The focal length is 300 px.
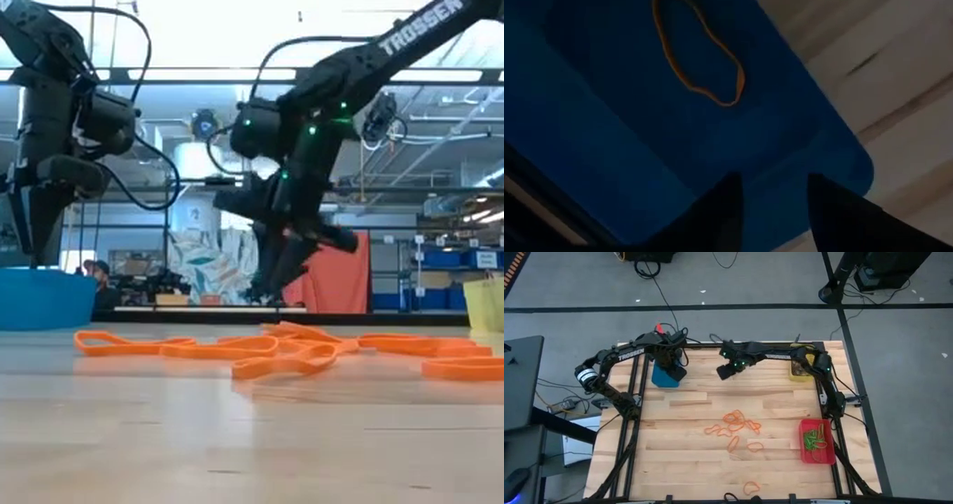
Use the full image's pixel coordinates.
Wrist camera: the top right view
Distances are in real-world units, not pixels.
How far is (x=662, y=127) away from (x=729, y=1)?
0.296 ft

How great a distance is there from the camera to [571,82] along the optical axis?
19.3cm

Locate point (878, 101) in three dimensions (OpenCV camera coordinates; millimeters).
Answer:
(95, -16, 179)

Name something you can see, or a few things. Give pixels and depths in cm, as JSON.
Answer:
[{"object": "blue basket", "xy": [595, 106], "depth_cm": 19.8}]

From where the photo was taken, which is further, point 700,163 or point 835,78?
point 700,163

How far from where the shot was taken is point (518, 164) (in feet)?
0.67

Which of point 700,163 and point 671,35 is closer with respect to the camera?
point 671,35

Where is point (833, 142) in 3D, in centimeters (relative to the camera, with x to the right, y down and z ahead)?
(7.0, 1.1, 19.2)

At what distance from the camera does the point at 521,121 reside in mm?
154

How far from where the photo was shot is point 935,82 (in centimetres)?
17.1

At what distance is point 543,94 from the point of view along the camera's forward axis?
0.17 metres

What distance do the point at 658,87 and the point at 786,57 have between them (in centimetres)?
8.3

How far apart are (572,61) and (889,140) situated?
0.21 meters

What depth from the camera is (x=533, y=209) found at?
238mm

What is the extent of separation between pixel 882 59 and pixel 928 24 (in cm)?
3.0

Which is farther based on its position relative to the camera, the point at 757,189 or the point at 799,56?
the point at 757,189

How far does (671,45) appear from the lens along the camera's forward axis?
18.3 cm

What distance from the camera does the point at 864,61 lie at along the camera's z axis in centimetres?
17.2
